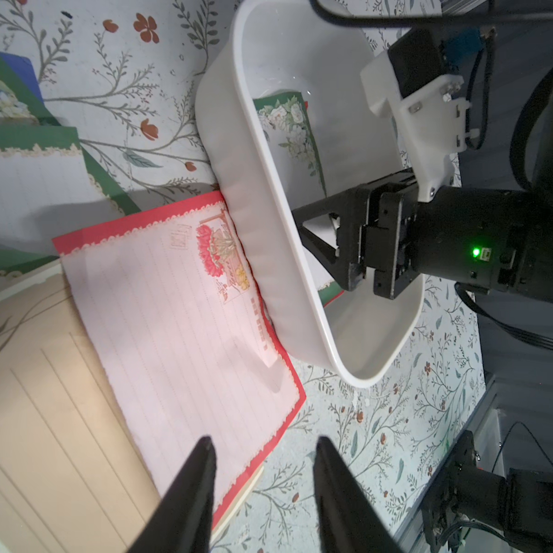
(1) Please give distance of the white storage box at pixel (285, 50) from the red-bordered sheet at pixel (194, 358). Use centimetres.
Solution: 22.2
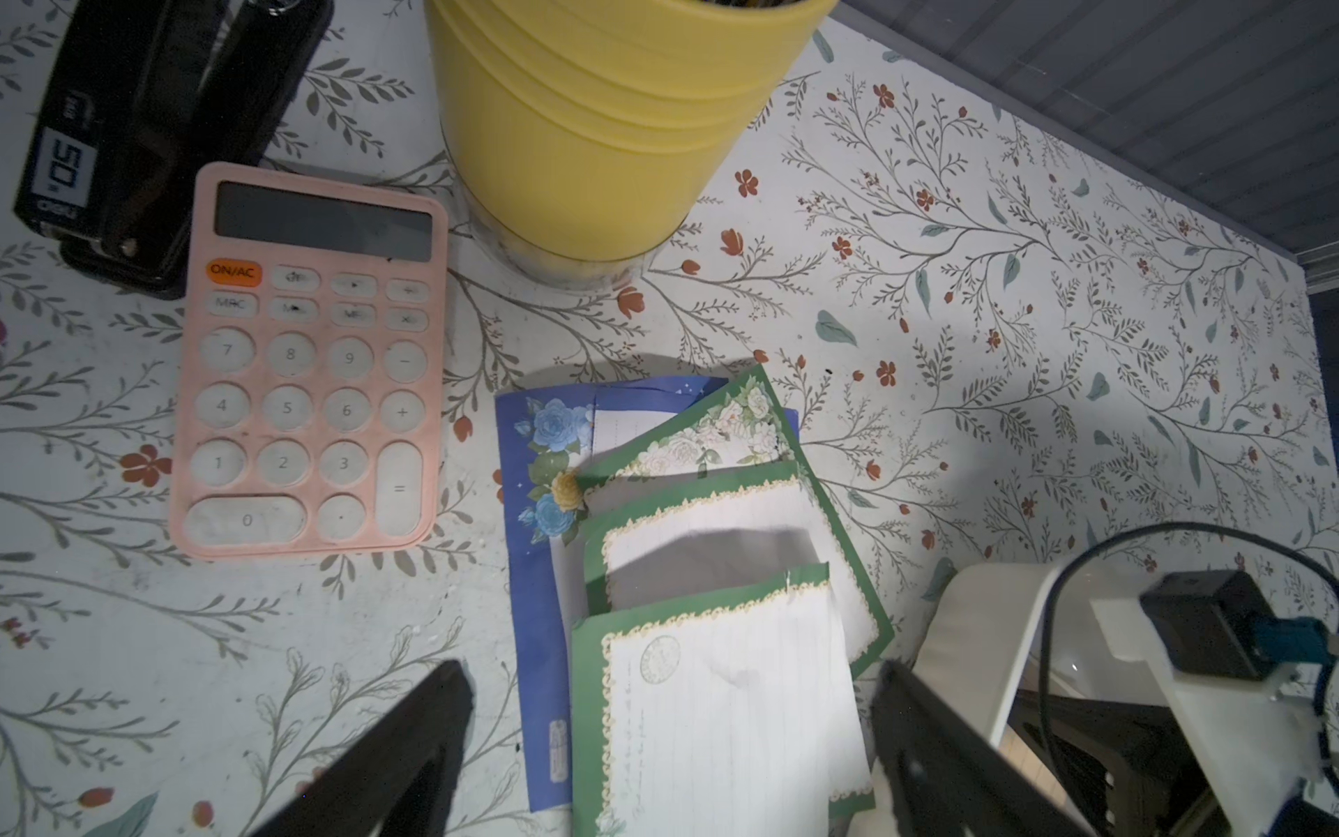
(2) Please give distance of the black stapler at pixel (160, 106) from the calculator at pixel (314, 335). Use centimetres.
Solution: 8.0
